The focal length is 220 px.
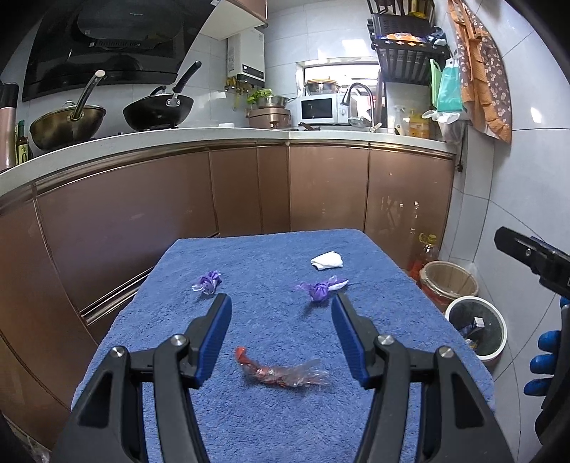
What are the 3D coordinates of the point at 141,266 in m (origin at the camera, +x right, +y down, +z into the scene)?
(-0.395, 0.076, 0.520)

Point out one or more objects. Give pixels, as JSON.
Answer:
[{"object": "red-and-clear wrapper", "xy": [281, 372]}]

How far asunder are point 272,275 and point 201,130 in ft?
1.665

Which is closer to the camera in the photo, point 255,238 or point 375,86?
point 255,238

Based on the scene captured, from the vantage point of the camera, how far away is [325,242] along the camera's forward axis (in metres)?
0.590

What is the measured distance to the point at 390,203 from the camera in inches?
39.63

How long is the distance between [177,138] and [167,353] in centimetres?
63.2

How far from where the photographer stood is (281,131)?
1040 millimetres

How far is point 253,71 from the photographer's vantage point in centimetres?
130.6

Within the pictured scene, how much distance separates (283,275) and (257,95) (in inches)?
56.12

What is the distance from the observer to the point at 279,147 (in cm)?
107.5

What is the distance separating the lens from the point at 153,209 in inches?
20.92

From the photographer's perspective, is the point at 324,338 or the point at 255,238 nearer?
the point at 324,338

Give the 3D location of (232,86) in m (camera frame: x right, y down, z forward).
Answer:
(-0.368, -1.136, 1.298)

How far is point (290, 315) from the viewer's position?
0.344 metres

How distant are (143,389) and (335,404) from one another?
9.62 inches

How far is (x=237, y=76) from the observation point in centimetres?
123.8
